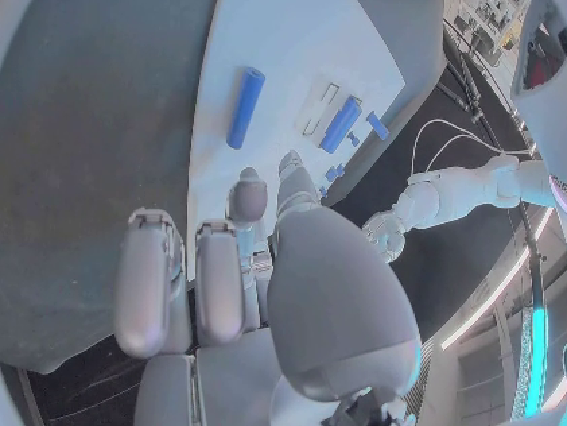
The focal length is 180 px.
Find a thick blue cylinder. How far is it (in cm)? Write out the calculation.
Position in the image: (252, 82)
Opposite edges: (231, 145), (256, 70)
Span in pixels = √((256 - 231)² + (145 - 70)²) = 79 px
Real span ≈ 4.8 cm
Distance from the camera = focal length · real span / span in pixels = 180 · 4.8 / 79 = 10.9 cm
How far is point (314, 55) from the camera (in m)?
0.13
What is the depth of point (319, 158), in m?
0.29
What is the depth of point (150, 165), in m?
0.11
